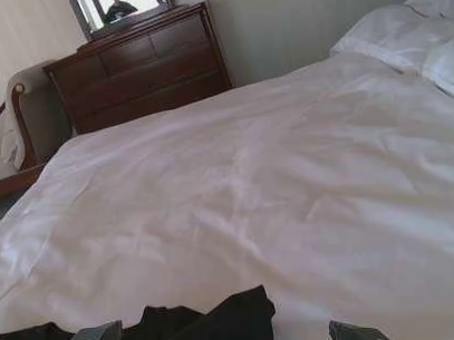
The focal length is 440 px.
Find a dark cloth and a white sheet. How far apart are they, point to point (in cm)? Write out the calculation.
Dark cloth: pixel (119, 9), depth ≈ 313.7 cm
White sheet: pixel (390, 206), depth ≈ 58.0 cm
Gap in the image plane ≈ 177.9 cm
Depth gap = 313.7 - 58.0 = 255.7 cm
Total distance = √(gap in the image plane² + depth gap²) = √(177.9² + 255.7²) = 311.5 cm
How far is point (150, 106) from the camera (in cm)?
301.5
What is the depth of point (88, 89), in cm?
298.7
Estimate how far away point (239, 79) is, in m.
3.36
